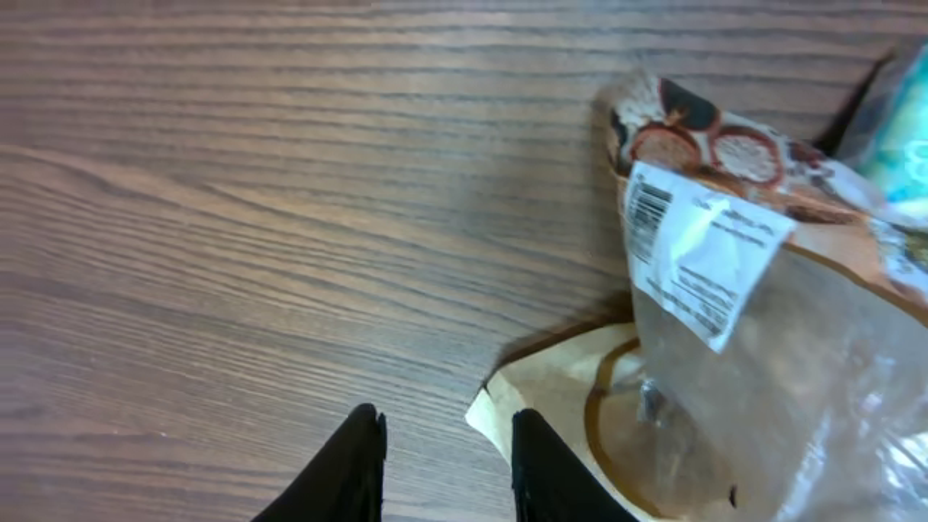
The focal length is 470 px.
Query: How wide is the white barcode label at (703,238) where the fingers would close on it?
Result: 4.3 cm
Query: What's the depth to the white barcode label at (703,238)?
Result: 12.7 cm
